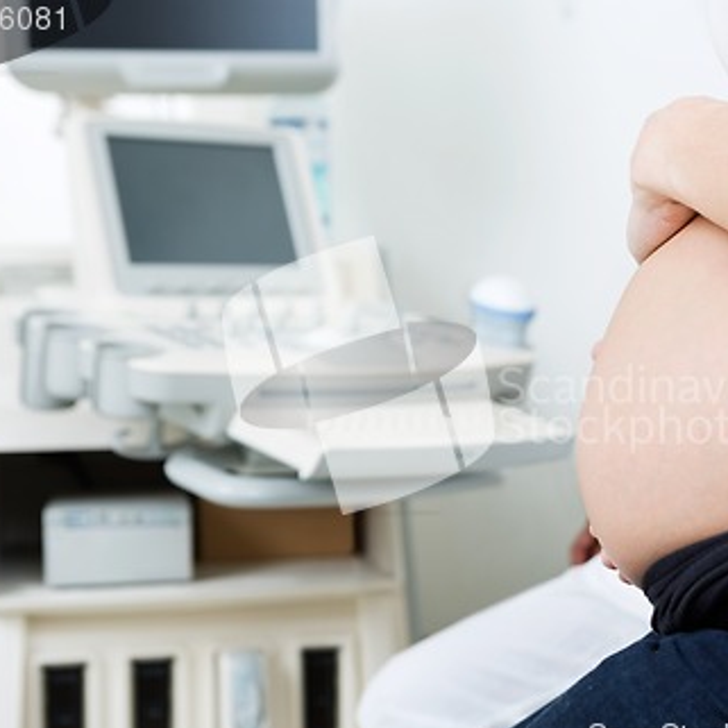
- distance camera the ultrasound monitor at column 198, row 205
Measure in feet.
= 9.4
- The white cabinet at column 130, row 622 and the surface at column 436, row 266: how much farther off is the second one in feet?
= 1.9
- dist the ultrasound monitor at column 198, row 205 to the white cabinet at column 130, row 622 in feet?
= 2.0
- What's the distance to the surface at column 597, row 35 from the camera position in feet?
= 8.9
- what depth is the surface at column 28, row 642 at
Measure in feet.
= 8.8
- I want to know how far the surface at column 28, row 642 is from the surface at column 597, row 35. Measure in feet.
= 3.7
